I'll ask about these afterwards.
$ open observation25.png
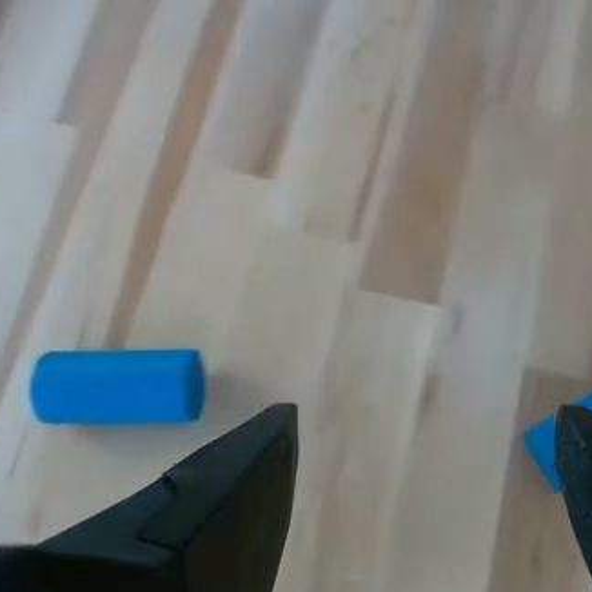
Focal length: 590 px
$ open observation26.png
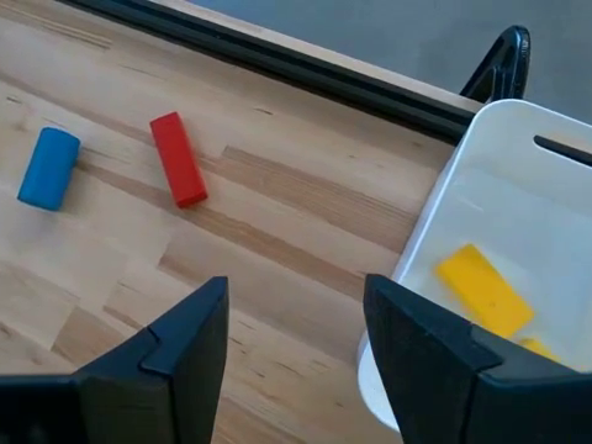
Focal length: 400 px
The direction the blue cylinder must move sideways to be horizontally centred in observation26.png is right.
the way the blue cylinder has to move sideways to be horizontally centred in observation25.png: right.
